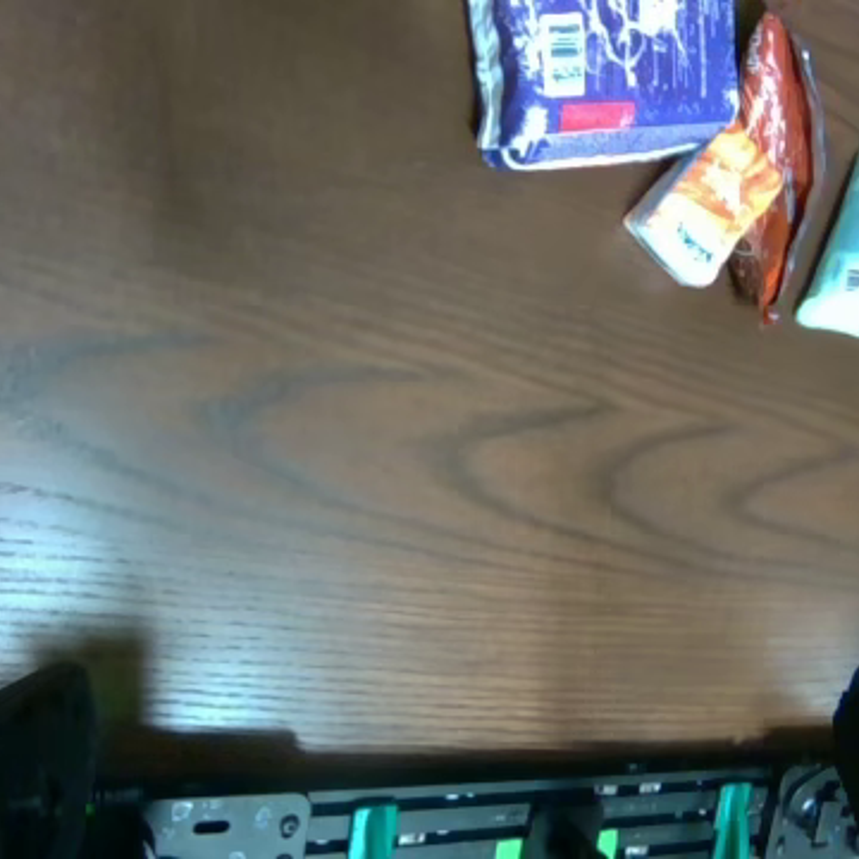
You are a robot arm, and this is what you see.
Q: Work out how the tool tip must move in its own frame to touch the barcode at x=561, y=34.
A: right: 4.4 centimeters, then up: 8.0 centimeters, then forward: 30.9 centimeters
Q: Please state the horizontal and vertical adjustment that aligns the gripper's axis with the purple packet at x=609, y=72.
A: right: 6.6 centimeters, then up: 6.4 centimeters
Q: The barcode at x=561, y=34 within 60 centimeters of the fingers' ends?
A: yes
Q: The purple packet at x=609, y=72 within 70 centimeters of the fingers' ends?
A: yes
